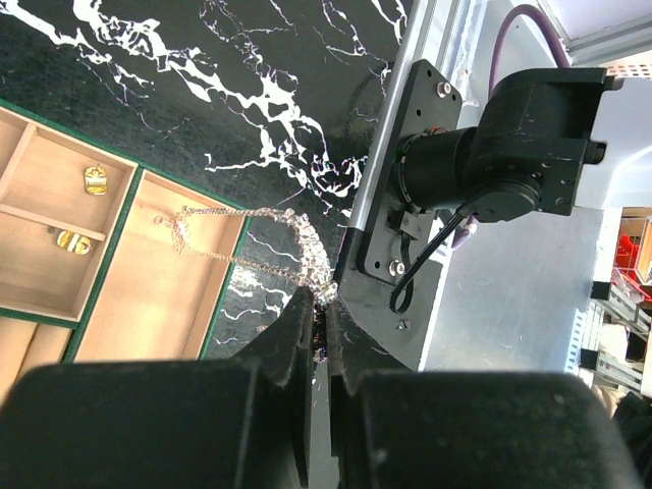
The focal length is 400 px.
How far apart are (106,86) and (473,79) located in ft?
1.138

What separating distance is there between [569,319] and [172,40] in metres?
0.622

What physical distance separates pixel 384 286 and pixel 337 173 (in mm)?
106

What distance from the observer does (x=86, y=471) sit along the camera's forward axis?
0.029 meters

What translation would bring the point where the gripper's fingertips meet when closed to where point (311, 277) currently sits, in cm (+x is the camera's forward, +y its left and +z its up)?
(-2.5, 0.3, 1.0)

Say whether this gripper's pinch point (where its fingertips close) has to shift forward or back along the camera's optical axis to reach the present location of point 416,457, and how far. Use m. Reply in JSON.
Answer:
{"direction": "back", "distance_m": 0.110}

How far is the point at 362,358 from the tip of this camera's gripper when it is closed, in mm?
67

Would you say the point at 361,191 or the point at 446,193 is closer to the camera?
the point at 446,193

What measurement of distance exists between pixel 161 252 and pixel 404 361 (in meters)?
0.187

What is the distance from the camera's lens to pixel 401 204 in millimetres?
341

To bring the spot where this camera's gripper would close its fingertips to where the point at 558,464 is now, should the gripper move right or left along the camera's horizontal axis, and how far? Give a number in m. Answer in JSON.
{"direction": "right", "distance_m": 0.019}

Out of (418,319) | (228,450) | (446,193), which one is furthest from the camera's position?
(418,319)

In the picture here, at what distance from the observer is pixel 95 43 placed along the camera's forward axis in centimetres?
20.8

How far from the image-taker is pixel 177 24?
233 mm

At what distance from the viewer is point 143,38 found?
0.222m

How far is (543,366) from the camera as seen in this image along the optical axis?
542 mm

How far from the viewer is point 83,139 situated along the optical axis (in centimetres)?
18.7

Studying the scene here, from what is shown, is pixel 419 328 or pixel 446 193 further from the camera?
pixel 419 328

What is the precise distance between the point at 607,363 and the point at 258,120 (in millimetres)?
689

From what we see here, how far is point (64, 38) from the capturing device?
0.656 feet

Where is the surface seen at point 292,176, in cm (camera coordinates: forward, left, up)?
(28.7, 2.5, 5.1)

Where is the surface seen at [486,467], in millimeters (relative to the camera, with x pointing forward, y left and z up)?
(29, -12, -16)

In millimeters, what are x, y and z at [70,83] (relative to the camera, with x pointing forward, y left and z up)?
(202, 132, 85)

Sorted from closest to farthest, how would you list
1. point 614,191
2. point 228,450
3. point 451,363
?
point 228,450 < point 614,191 < point 451,363

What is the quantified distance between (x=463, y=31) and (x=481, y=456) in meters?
0.452

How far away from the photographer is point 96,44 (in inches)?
8.21
